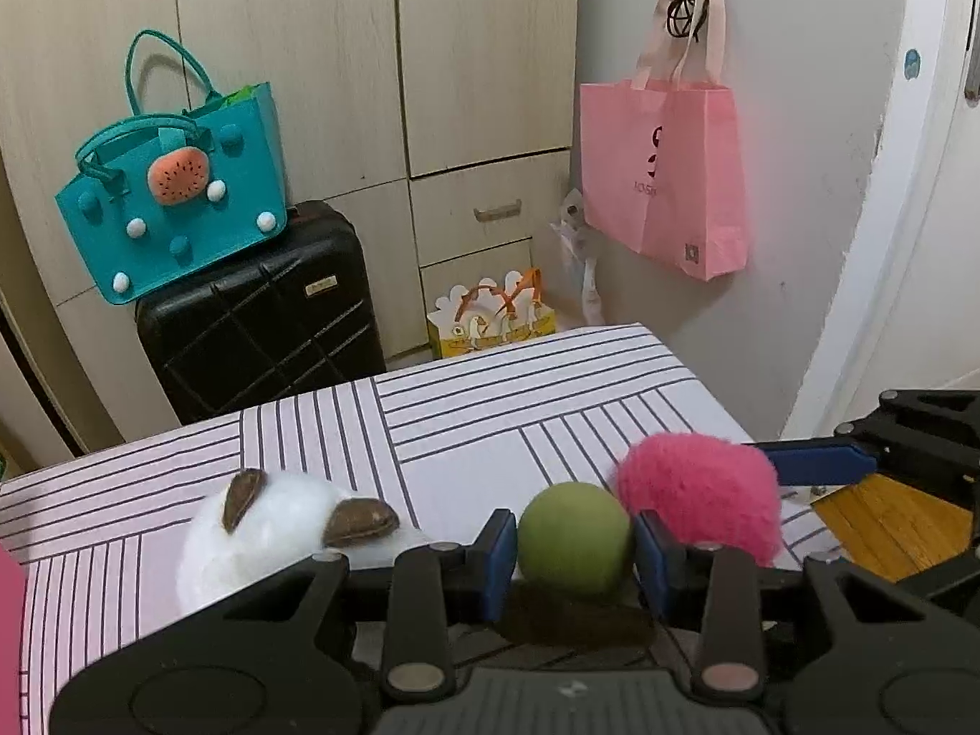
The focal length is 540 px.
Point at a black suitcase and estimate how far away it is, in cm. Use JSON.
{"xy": [279, 319], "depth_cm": 63.3}
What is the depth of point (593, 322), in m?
1.06
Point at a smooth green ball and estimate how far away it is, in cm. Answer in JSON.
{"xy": [573, 539], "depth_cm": 13.3}
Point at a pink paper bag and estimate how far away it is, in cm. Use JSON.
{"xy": [661, 157], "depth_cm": 67.3}
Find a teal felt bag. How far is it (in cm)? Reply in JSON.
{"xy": [163, 196], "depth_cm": 45.5}
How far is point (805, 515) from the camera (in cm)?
20.0
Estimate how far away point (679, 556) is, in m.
0.11
